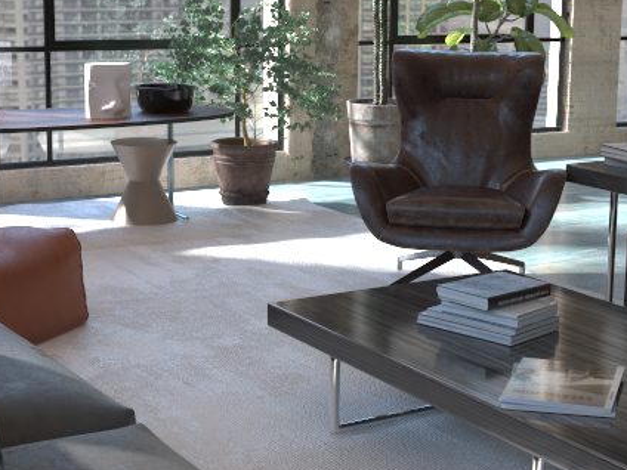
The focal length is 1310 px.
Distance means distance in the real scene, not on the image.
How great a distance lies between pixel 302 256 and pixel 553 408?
118 inches

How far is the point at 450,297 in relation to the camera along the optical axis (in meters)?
3.56

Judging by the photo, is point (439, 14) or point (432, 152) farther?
point (439, 14)

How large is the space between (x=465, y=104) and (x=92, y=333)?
1.90 m

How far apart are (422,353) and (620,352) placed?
0.52 metres

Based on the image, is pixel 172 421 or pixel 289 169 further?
pixel 289 169

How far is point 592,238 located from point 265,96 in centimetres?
240

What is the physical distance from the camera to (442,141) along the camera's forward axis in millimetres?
5490

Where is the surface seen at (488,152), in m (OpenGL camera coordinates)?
(0.74, 0.34, -5.46)

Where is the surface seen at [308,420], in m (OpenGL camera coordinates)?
(-0.01, -0.53, -3.76)

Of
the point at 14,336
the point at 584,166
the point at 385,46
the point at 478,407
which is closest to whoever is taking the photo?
the point at 478,407

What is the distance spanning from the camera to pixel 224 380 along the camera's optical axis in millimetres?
4122

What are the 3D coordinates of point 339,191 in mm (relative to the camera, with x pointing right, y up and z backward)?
(152, 253, -7576)

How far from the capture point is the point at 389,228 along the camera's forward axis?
4.91 metres

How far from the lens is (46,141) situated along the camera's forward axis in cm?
723

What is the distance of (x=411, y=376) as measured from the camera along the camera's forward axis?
3.24 m

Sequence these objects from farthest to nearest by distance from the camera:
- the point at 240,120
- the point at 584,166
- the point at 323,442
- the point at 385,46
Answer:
the point at 385,46 → the point at 240,120 → the point at 584,166 → the point at 323,442

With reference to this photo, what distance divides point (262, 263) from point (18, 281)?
150 cm

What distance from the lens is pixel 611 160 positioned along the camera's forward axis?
4869 mm

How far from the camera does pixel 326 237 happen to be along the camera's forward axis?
625 centimetres

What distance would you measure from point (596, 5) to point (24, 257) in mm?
5672

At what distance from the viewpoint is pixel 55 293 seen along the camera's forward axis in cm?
455
